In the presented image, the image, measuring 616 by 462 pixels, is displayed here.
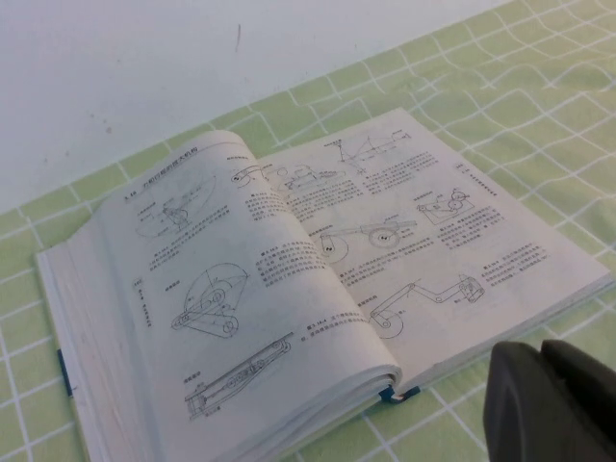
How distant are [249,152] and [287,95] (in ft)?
0.51

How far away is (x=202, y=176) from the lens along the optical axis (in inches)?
19.71

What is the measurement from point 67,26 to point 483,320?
1.363 feet

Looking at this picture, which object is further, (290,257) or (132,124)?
(132,124)

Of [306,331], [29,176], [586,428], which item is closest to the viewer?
[586,428]

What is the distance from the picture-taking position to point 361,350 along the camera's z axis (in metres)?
0.36

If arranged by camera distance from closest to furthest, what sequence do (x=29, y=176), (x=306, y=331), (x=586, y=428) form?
(x=586, y=428)
(x=306, y=331)
(x=29, y=176)

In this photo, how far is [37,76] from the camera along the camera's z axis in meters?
0.51

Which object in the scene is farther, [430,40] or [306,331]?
[430,40]

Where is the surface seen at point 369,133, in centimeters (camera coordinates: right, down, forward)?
(6.5, -10.6, 58.2)

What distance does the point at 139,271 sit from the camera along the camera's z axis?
18.61 inches

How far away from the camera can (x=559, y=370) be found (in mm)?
96

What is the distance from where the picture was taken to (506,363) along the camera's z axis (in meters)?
0.10

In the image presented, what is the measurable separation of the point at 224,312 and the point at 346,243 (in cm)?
12.2

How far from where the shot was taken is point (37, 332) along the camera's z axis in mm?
460

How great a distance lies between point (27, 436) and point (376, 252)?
0.924ft

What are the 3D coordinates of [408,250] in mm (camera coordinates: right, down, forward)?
(83, 9, 463)

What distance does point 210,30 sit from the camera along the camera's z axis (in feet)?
1.90

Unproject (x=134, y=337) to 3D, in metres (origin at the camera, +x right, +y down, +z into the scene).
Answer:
(-0.127, 0.073, 0.434)

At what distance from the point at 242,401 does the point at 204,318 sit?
2.95 inches

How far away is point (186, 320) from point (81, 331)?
3.65 inches

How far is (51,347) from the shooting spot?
1.467ft

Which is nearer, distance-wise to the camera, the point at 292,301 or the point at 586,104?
the point at 292,301
